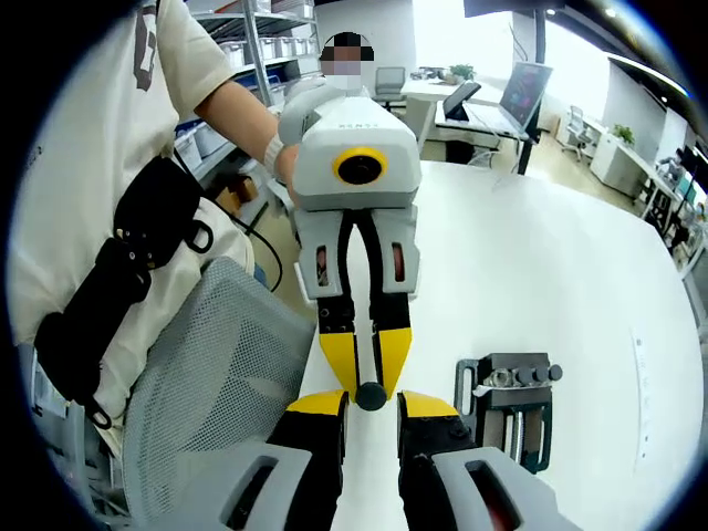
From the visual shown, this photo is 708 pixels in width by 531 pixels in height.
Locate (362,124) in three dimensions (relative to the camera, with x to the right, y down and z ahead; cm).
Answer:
(-0.2, -7.5, 9.4)

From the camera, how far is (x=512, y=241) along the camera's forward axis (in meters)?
0.37

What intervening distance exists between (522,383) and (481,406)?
0.06 m

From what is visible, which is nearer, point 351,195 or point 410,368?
point 351,195

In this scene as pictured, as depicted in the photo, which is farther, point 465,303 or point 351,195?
point 465,303

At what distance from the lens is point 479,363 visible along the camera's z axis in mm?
247

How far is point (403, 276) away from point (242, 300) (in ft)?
0.61

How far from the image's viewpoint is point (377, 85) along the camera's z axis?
2410mm

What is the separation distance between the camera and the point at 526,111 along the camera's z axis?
1.267ft

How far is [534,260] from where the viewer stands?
33.7 centimetres

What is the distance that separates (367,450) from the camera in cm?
21.2

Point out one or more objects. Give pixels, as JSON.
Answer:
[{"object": "grey mesh chair", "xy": [210, 375]}]

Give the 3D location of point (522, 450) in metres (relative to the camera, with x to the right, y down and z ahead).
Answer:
(0.171, 0.185, 0.161)

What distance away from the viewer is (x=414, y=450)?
58mm

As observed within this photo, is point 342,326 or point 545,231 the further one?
point 545,231

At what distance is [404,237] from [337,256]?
4.5 centimetres

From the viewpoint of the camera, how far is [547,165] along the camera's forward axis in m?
1.87

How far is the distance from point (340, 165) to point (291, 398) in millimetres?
305
